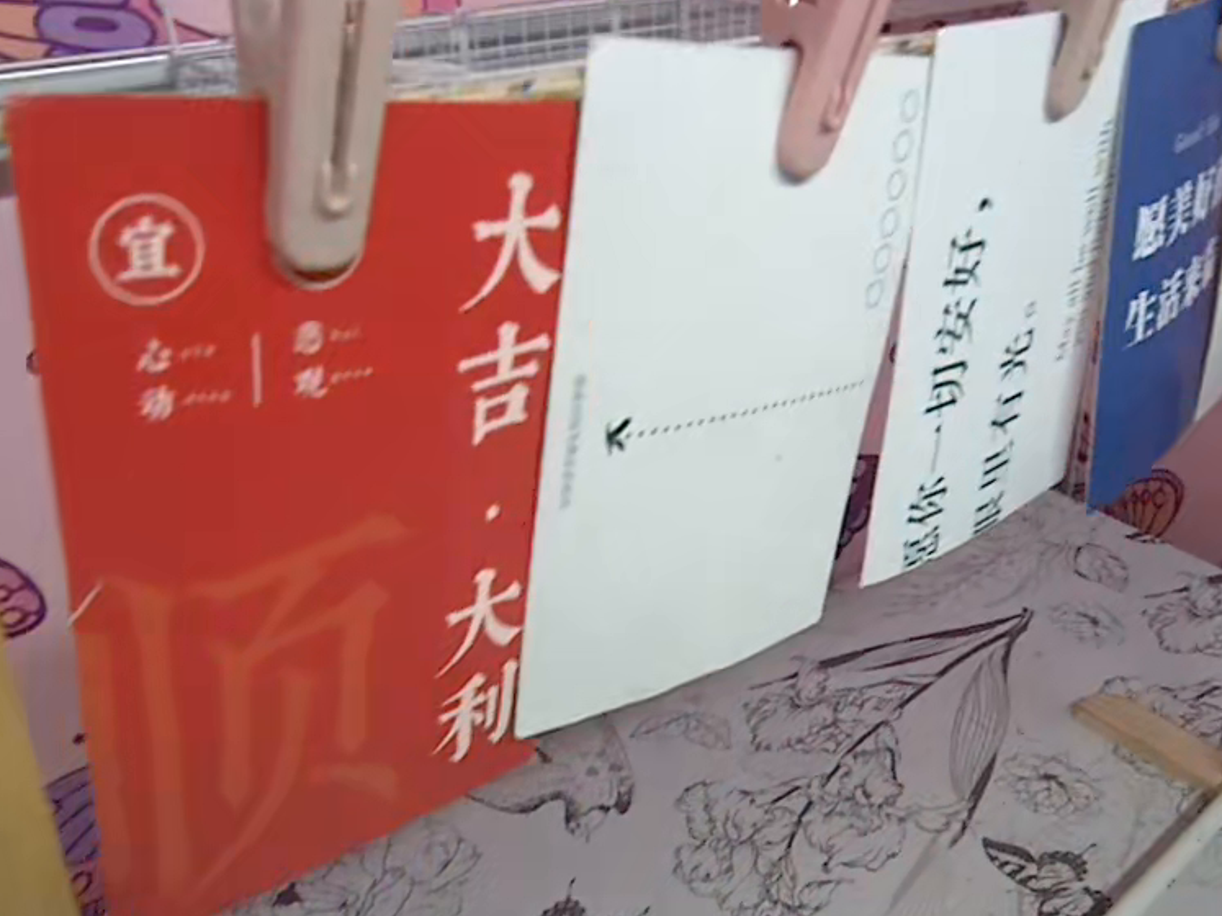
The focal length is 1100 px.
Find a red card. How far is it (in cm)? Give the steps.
Location: (293, 435)
Opposite edges: (62, 524), (530, 524)
Apparent size = 530 − 62 = 468 px
True size ≈ 8.0 cm
Distance = focal length × true size ÷ apparent size = 1100 × 8.0 ÷ 468 = 18.8 cm
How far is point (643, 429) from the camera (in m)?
0.228
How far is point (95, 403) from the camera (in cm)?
15.7
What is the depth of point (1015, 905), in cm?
61.1
